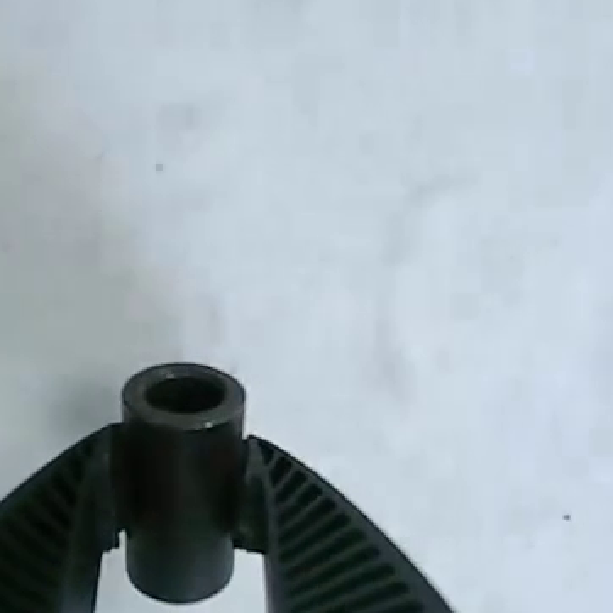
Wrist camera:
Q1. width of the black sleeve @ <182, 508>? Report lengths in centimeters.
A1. 2.1 cm

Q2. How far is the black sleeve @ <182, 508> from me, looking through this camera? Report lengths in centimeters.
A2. 12.1 cm

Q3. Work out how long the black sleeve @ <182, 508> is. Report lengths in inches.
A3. 1.6 in

